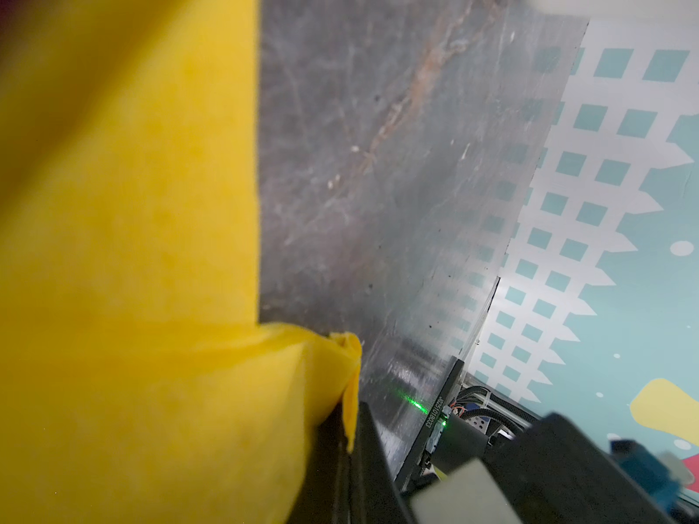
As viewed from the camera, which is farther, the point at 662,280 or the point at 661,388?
the point at 661,388

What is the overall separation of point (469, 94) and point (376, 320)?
0.079 m

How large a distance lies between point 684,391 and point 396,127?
26.93 inches

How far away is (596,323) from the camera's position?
0.502 metres

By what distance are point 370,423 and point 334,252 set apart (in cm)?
4.8

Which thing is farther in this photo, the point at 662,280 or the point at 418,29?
the point at 662,280

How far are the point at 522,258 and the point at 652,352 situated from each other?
22.8 cm

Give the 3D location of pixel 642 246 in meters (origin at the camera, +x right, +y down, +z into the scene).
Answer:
(0.423, -0.021, 0.424)

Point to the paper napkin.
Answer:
[104,317]

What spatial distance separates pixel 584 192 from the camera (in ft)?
1.439

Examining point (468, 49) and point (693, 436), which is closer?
point (468, 49)

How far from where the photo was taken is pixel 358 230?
7.1 centimetres

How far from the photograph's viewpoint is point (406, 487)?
30.9 cm

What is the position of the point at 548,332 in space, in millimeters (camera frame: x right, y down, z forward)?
(375, 125, 559)

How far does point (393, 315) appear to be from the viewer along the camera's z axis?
0.378 ft

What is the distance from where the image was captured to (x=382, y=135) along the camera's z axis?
64mm

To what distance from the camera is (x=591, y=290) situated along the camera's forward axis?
485 millimetres

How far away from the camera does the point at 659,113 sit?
0.361 m
